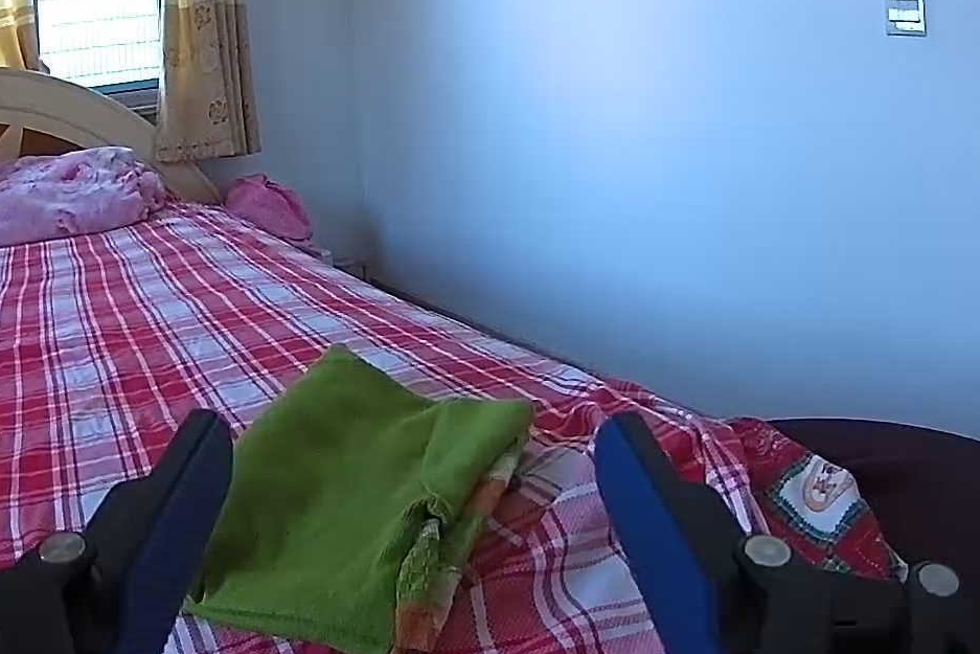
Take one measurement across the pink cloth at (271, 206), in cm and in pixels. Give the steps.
True size ≈ 30.9 cm
Edge pixels: (231, 186), (312, 228)
Apparent size = √((312 − 231)² + (228 − 186)²) = 91 px
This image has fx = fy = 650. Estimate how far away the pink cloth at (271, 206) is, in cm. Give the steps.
Distance from the camera = focal length × true size ÷ apparent size = 650 × 30.9 ÷ 91 = 220.7 cm
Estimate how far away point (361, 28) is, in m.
2.378
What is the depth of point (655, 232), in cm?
151.6
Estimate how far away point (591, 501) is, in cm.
39.8
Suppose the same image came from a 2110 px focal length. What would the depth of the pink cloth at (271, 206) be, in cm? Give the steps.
Distance from the camera = focal length × true size ÷ apparent size = 2110 × 30.9 ÷ 91 = 716.5 cm
